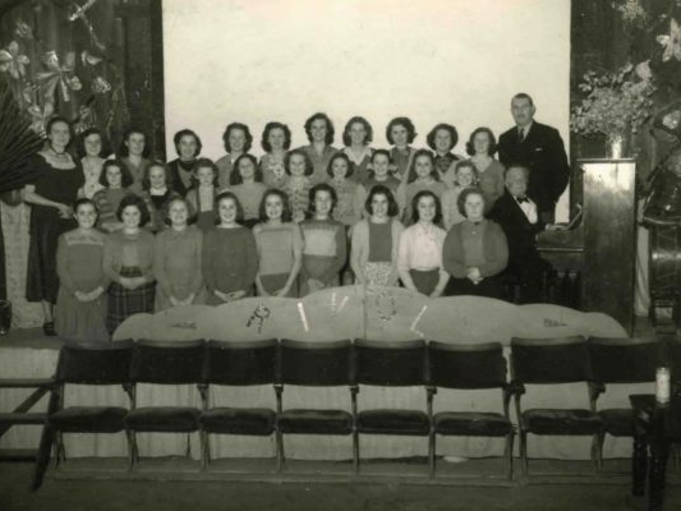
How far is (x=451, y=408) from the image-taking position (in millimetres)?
4797

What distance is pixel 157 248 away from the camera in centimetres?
511

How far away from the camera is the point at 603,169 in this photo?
4.71m

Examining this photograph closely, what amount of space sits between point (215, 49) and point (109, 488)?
397cm

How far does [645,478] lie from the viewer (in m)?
4.18

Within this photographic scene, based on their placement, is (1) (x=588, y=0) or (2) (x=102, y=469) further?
(1) (x=588, y=0)

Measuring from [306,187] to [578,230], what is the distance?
186 cm

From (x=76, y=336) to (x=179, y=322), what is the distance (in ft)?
2.63

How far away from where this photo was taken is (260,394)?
483 cm

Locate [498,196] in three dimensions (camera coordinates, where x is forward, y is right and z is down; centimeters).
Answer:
(578, 113, -42)

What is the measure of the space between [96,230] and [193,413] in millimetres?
1527

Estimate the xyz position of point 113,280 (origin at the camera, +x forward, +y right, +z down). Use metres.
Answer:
(5.14, -1.45, 0.16)

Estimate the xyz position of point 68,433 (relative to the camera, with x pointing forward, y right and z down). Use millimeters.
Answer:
(4922, -1664, 1090)

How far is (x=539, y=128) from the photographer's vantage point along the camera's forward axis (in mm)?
6112

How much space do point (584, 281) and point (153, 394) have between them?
266 centimetres

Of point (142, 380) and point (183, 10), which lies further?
point (183, 10)

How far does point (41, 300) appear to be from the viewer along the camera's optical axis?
18.9ft

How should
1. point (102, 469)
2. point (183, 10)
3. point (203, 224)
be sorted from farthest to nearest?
point (183, 10) > point (203, 224) > point (102, 469)

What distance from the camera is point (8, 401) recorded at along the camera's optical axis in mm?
5050

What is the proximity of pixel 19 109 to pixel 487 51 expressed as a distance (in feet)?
12.9

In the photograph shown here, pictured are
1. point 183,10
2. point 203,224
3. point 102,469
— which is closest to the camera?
point 102,469

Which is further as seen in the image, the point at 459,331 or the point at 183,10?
the point at 183,10

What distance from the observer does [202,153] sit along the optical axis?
278 inches
